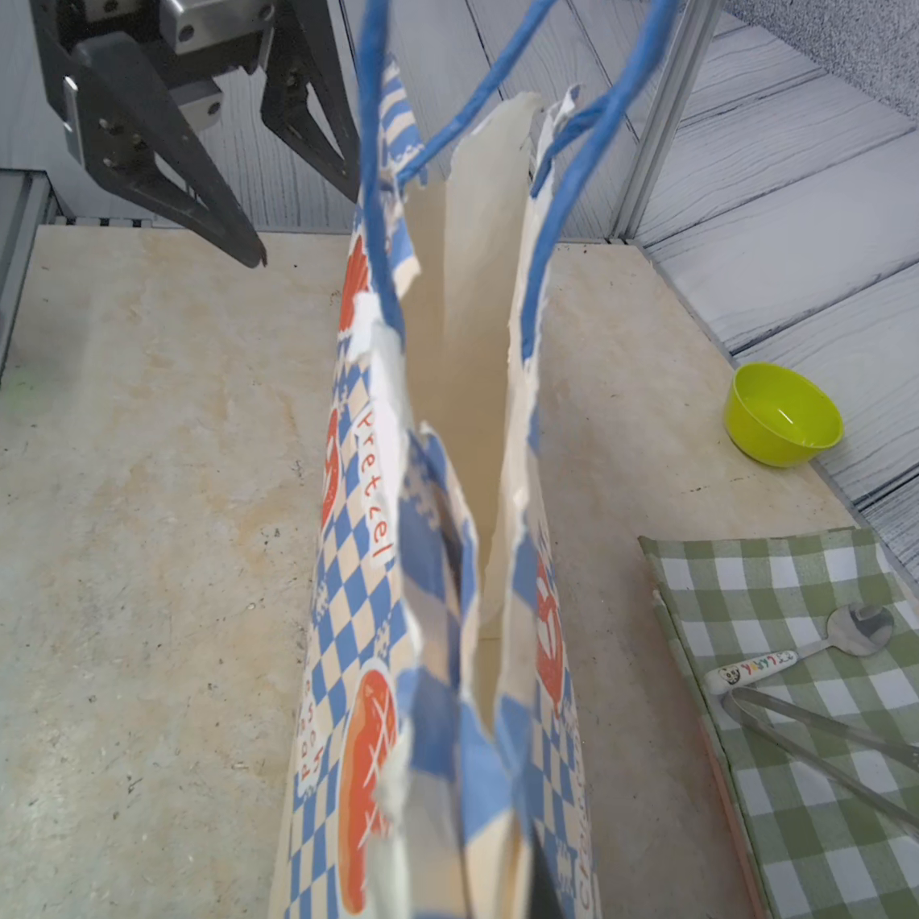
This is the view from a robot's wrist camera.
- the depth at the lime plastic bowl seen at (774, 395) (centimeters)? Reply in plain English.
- I'd estimate 54.5 cm.
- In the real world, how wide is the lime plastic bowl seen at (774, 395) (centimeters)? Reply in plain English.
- Maybe 10.9 cm.
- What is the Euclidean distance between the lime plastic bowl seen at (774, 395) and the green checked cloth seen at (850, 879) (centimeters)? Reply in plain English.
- It's about 38.7 cm.
